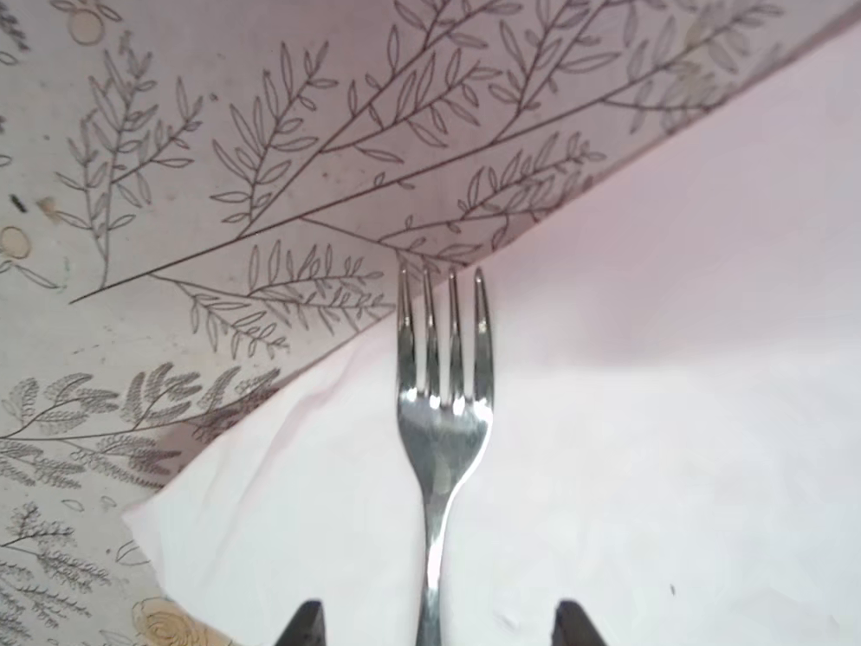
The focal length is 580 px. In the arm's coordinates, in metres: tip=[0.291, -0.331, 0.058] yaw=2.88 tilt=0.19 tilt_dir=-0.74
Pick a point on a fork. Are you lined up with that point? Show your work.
Fork: pixel (439, 421)
Spot straight below the gripper: (470, 448)
Gap right in the image ~ -0.008 m
Gap up in the image ~ 0.006 m
Image right, in the arm's axes = (cos(yaw), sin(yaw)) = (cos(2.88), sin(2.88)) = (-0.966, 0.259)
Image up, in the arm's axes = (-sin(yaw), cos(yaw)) = (-0.259, -0.966)
Move = gap right * image right + gap up * image up = -0.008 * (-0.966, 0.259) + 0.006 * (-0.259, -0.966) = (0.006, -0.008) m
Target = tip + move = (0.291, -0.331) + (0.006, -0.008) = (0.297, -0.339) m
Length of the move = sqrt(0.006**2 + (-0.008)**2) = 0.010 m
Lined up (within 0.02 m)? 0.010 < 0.02, so yes
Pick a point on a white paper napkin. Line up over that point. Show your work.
White paper napkin: pixel (773, 468)
Spot straight below the gripper: (470, 448)
Gap right in the image ~ 0.067 m
Gap up in the image ~ 0.004 m
Image right, in the arm's axes = (cos(yaw), sin(yaw)) = (cos(2.88), sin(2.88)) = (-0.966, 0.259)
Image up, in the arm's axes = (-sin(yaw), cos(yaw)) = (-0.259, -0.966)
Move = gap right * image right + gap up * image up = 0.067 * (-0.966, 0.259) + 0.004 * (-0.259, -0.966) = (-0.066, 0.013) m
Target = tip + move = (0.291, -0.331) + (-0.066, 0.013) = (0.225, -0.318) m
Length of the move = sqrt((-0.066)**2 + 0.013**2) = 0.067 m
Lined up to begin with (within 0.02 m)? 0.067 >= 0.02, so no
